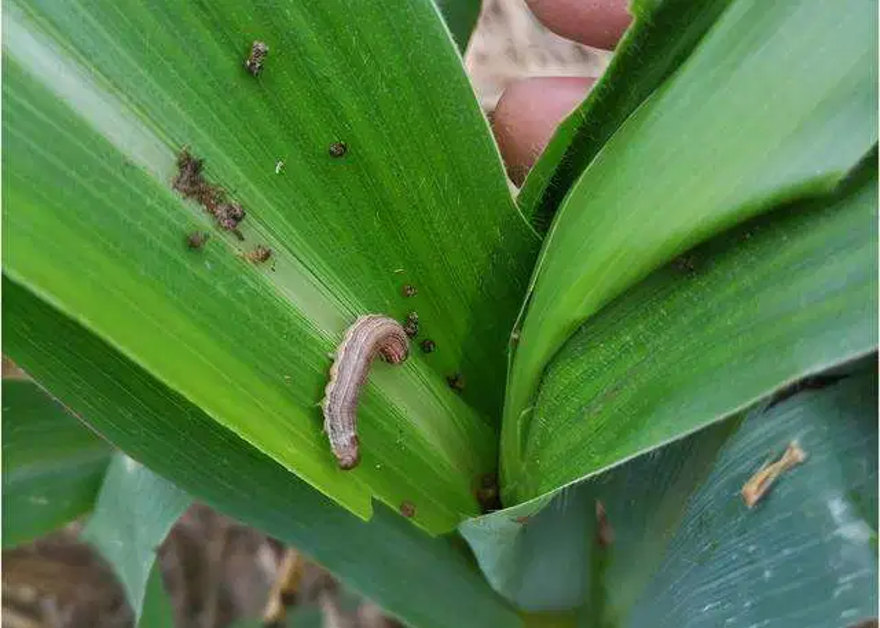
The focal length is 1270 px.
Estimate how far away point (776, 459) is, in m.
0.214
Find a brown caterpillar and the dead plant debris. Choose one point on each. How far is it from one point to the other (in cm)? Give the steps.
Brown caterpillar: pixel (355, 379), depth ≈ 20.7 cm
Dead plant debris: pixel (772, 474), depth ≈ 21.3 cm
Difference in the image plane ≈ 7.1 cm
Depth difference = 21.3 - 20.7 = 0.6 cm
Straight-line distance = √(difference in the image plane² + depth difference²) = √(7.1² + 0.6²) = 7.1 cm
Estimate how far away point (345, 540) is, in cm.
23.4
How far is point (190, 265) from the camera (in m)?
0.192
